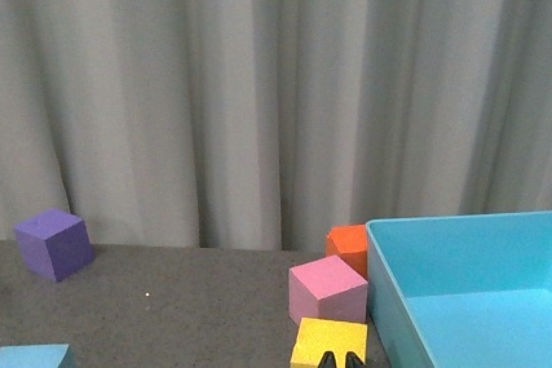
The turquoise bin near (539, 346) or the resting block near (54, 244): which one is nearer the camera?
The turquoise bin.
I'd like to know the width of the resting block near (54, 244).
About 80 mm.
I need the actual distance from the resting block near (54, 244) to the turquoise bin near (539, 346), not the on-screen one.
About 543 mm.
